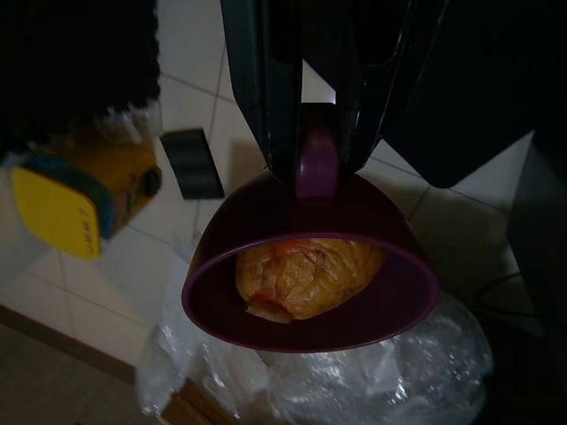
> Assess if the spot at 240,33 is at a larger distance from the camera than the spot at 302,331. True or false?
False
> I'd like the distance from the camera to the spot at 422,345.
~64.1 cm
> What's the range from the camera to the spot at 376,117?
~7.6 cm
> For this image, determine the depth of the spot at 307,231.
~9.1 cm
